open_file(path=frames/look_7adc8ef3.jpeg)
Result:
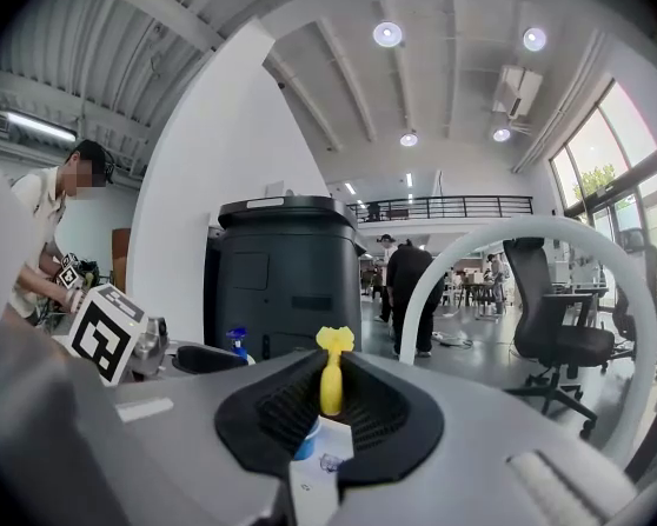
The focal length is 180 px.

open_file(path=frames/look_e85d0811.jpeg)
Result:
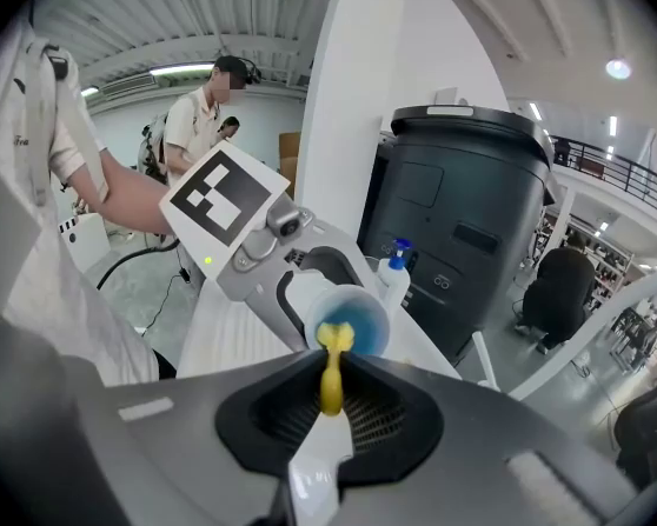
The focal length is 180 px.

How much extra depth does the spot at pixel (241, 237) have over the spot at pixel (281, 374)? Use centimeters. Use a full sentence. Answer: With the spot at pixel (281, 374) set to zero depth, the spot at pixel (241, 237) sits at 5 cm.
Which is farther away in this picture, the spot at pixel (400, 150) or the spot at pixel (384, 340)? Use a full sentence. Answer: Of the spot at pixel (400, 150) and the spot at pixel (384, 340), the camera is farther from the spot at pixel (400, 150).
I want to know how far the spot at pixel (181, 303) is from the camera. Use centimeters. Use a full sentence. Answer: In this image, the depth of the spot at pixel (181, 303) is roughly 125 cm.
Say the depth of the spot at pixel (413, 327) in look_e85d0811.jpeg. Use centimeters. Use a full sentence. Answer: The z-distance from the camera to the spot at pixel (413, 327) in look_e85d0811.jpeg is 36 cm.
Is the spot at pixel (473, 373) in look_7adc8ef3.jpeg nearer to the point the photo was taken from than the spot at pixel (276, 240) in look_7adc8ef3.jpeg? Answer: No.
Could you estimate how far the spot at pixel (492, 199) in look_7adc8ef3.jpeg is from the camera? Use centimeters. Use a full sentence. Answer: The camera is separated from the spot at pixel (492, 199) in look_7adc8ef3.jpeg by 389 cm.
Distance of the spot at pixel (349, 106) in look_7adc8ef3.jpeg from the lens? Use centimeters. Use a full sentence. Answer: Measured from the camera, the spot at pixel (349, 106) in look_7adc8ef3.jpeg is 411 cm away.
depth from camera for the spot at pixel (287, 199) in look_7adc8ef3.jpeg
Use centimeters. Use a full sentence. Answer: From the lens, the spot at pixel (287, 199) in look_7adc8ef3.jpeg is about 50 cm away.
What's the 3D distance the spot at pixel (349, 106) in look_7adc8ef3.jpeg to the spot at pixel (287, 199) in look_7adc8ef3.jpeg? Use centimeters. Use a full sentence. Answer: The vector from the spot at pixel (349, 106) in look_7adc8ef3.jpeg to the spot at pixel (287, 199) in look_7adc8ef3.jpeg has a length of 569 cm.
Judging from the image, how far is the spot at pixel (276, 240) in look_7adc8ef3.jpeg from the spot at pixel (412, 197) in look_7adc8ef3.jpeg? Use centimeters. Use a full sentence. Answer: The spot at pixel (276, 240) in look_7adc8ef3.jpeg and the spot at pixel (412, 197) in look_7adc8ef3.jpeg sit about 620 cm from each other.
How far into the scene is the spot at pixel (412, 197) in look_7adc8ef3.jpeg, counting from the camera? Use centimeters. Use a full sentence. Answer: The spot at pixel (412, 197) in look_7adc8ef3.jpeg has a depth from the camera of 550 cm.
